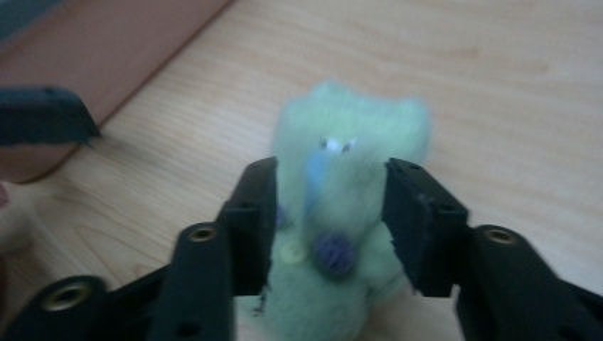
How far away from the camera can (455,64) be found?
0.208 metres

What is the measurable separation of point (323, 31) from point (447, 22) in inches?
3.66

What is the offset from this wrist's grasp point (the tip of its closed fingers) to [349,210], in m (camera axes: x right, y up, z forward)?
(0.006, -0.006, -0.015)

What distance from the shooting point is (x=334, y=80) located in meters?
0.212

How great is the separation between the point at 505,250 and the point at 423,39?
20.2cm

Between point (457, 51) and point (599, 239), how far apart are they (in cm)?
13.8

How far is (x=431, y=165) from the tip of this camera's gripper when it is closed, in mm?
87

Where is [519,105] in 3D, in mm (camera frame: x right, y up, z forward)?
(132, 39, 185)

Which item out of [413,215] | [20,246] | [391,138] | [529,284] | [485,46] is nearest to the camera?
[529,284]

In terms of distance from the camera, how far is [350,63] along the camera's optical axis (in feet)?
0.720

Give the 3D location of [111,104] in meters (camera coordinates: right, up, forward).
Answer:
(-0.130, 0.045, 0.211)

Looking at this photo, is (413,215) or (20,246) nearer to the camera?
(413,215)

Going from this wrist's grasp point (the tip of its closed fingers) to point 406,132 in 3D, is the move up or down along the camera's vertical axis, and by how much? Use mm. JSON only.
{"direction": "up", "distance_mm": 19}

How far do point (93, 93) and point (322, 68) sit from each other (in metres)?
0.151

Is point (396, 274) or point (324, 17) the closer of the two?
point (396, 274)

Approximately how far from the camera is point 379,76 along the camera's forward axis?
0.210 meters

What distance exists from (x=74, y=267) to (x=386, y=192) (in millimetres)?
168

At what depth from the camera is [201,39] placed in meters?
0.252

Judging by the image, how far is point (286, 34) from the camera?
0.797 feet

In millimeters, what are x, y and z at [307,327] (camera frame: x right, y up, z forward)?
(2, -46, 89)

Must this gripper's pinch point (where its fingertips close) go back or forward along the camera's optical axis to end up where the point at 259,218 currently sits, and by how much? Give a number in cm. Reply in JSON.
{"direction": "back", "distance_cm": 4.1}

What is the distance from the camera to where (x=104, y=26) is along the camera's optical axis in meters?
0.183

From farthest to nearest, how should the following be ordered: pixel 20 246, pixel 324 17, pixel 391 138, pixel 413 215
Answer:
pixel 324 17
pixel 20 246
pixel 391 138
pixel 413 215

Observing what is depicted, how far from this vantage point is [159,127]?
208 millimetres

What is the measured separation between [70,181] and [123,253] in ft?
0.225

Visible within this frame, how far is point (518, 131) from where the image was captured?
176 mm

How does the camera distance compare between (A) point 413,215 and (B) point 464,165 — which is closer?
(A) point 413,215
